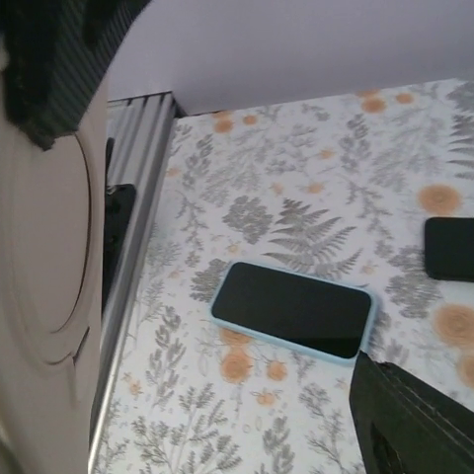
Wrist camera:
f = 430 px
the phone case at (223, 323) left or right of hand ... right
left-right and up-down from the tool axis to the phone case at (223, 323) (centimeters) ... 1 to the right, 18 down
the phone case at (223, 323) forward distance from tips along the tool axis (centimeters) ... 27
